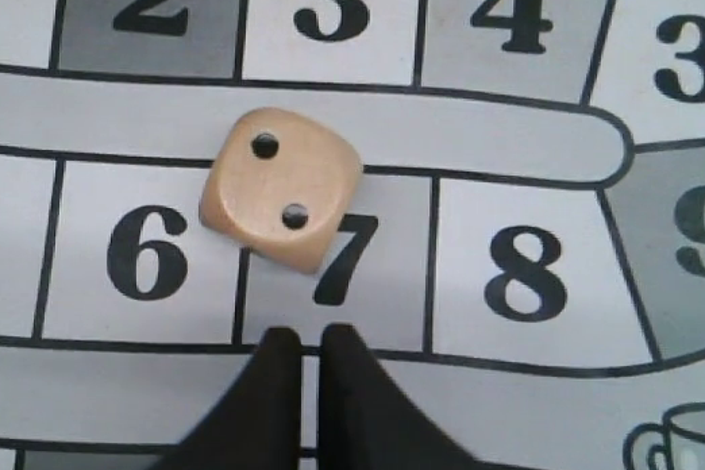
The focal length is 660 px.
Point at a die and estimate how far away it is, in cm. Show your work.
Position in the image: (278, 200)
Opposite edges: (252, 250), (310, 119)
Size in pixels = √((310 − 252)² + (250 − 119)²) = 143 px
Actual size ≈ 3.0 cm
Distance = focal length × actual size ÷ size in pixels = 660 × 3.0 ÷ 143 = 13.8 cm
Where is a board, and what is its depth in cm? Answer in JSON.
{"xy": [195, 92], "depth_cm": 16.7}
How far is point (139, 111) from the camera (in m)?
0.17
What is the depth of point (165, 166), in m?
0.16
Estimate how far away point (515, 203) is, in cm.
16.4
